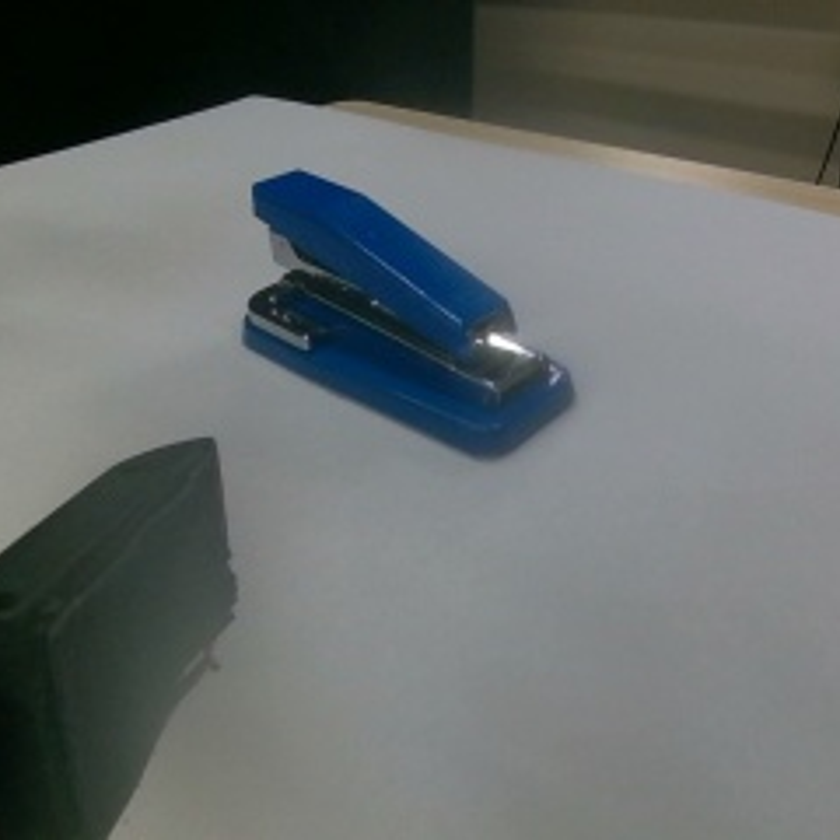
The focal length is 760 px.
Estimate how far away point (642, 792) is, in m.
0.152
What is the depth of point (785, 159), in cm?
141.1
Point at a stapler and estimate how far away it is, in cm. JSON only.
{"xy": [376, 320], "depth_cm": 26.6}
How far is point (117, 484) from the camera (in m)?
0.080
